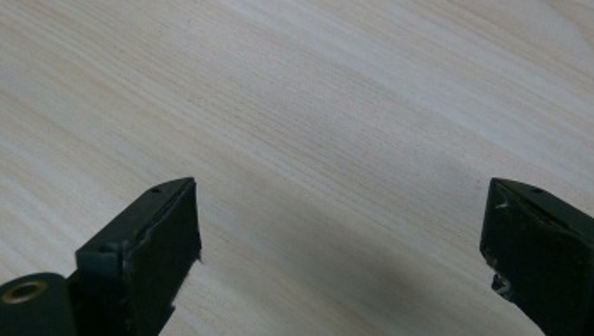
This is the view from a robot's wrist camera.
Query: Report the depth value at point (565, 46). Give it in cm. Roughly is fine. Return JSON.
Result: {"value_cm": 15}
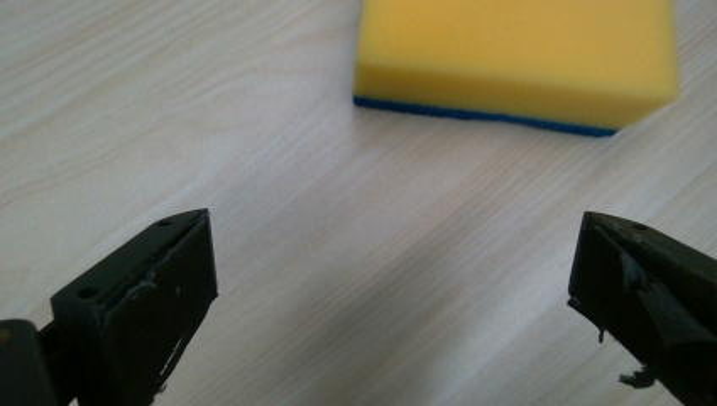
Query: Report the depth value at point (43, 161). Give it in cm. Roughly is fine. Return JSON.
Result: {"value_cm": 15}
